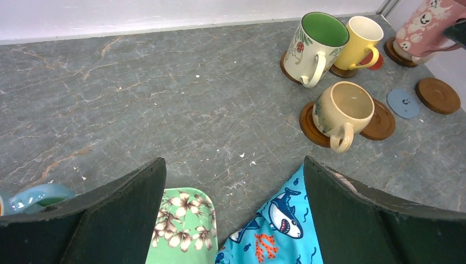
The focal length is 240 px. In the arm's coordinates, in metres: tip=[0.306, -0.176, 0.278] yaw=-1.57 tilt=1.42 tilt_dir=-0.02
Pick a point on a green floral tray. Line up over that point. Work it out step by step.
Green floral tray: pixel (185, 243)
Going straight down, the gripper lands at: (210, 228)
Gap right in the image ≈ -0.036 m
Gap up in the image ≈ -0.022 m
Image right, in the arm's axes = (cos(yaw), sin(yaw)) = (cos(-1.57), sin(-1.57)) = (0.001, -1.000)
Image up, in the arm's axes = (-sin(yaw), cos(yaw)) = (1.000, 0.001)
Move = gap right × image right + gap up × image up = -0.036 × (0.001, -1.000) + (-0.022) × (1.000, 0.001) = (-0.022, 0.036) m
Goal = tip + move = (0.306, -0.176) + (-0.022, 0.036) = (0.284, -0.140) m
Distance to move = √((-0.022)² + 0.036²) = 0.042 m
Lined up to begin with (within 0.02 m)? 0.042 ≥ 0.02, so no
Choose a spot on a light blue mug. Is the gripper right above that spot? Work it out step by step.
Light blue mug: pixel (45, 194)
Going straight down, the gripper lands at: (210, 228)
Gap right in the image ≈ -0.196 m
Gap up in the image ≈ 0.017 m
Image right, in the arm's axes = (cos(yaw), sin(yaw)) = (cos(-1.57), sin(-1.57)) = (0.001, -1.000)
Image up, in the arm's axes = (-sin(yaw), cos(yaw)) = (1.000, 0.001)
Move = gap right × image right + gap up × image up = -0.196 × (0.001, -1.000) + 0.017 × (1.000, 0.001) = (0.017, 0.196) m
Goal = tip + move = (0.306, -0.176) + (0.017, 0.196) = (0.323, 0.020) m
Distance to move = √(0.017² + 0.196²) = 0.197 m
Lined up (within 0.02 m)? 0.197 ≥ 0.02, so no
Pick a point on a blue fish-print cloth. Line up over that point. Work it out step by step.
Blue fish-print cloth: pixel (276, 239)
Going straight down, the gripper lands at: (210, 228)
Gap right in the image ≈ 0.098 m
Gap up in the image ≈ -0.017 m
Image right, in the arm's axes = (cos(yaw), sin(yaw)) = (cos(-1.57), sin(-1.57)) = (0.001, -1.000)
Image up, in the arm's axes = (-sin(yaw), cos(yaw)) = (1.000, 0.001)
Move = gap right × image right + gap up × image up = 0.098 × (0.001, -1.000) + (-0.017) × (1.000, 0.001) = (-0.017, -0.098) m
Goal = tip + move = (0.306, -0.176) + (-0.017, -0.098) = (0.289, -0.274) m
Distance to move = √((-0.017)² + (-0.098)²) = 0.099 m
Lined up to begin with (within 0.02 m)? 0.099 ≥ 0.02, so no
